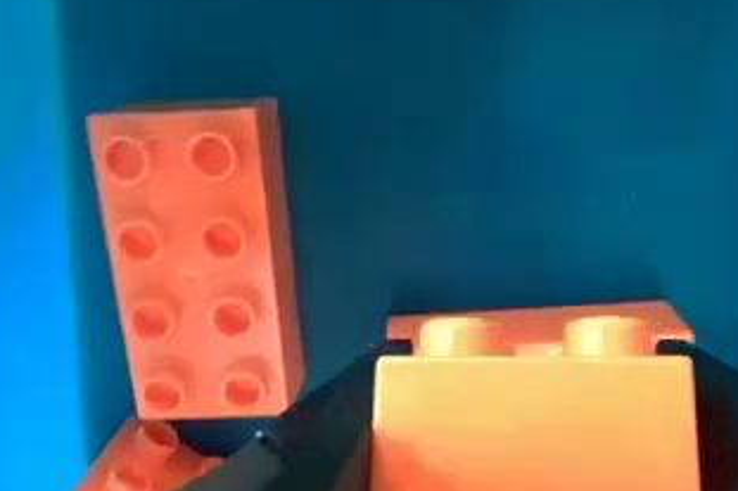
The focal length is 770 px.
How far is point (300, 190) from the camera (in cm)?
16.4
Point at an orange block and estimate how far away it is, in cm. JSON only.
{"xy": [535, 451], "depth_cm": 7.8}
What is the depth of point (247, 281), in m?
0.146
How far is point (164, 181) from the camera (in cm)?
14.2
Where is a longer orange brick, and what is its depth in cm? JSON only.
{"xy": [191, 257], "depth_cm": 14.4}
